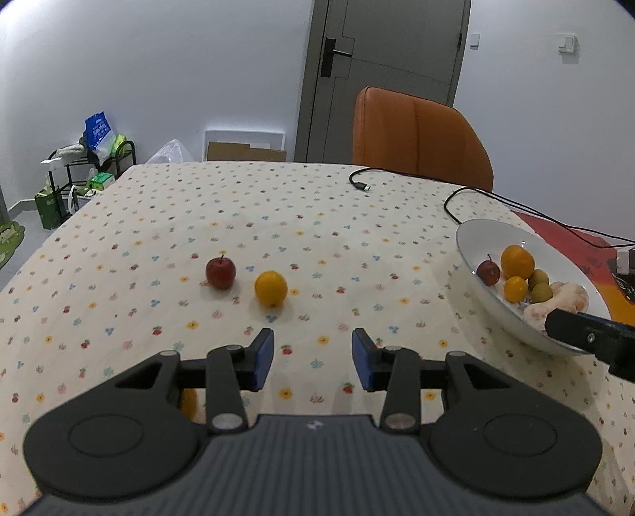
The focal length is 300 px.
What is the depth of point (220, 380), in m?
0.078
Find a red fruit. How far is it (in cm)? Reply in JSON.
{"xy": [219, 269], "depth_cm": 21.1}
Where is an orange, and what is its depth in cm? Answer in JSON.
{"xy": [516, 260], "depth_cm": 25.3}
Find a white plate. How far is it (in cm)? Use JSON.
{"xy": [479, 237], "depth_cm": 29.1}
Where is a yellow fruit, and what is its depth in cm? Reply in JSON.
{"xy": [270, 287], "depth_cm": 20.5}
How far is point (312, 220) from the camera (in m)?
0.320
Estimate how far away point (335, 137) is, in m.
1.566
